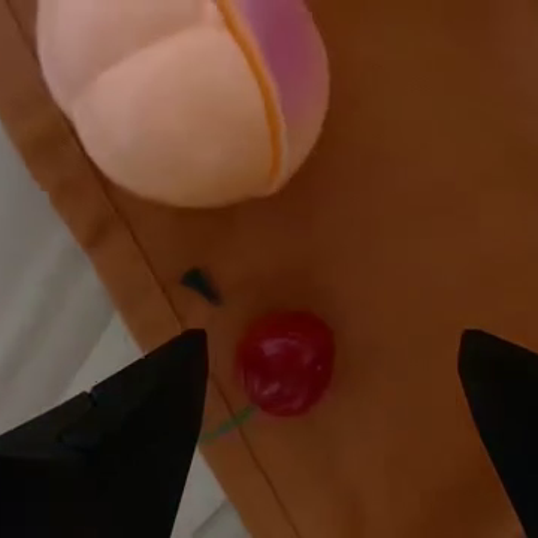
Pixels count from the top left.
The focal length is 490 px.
Q1. how should the end effector move to reach the peach-coloured fruit, relative to itself
A1. left: 2.7 centimetres, up: 5.6 centimetres, back: 1.4 centimetres

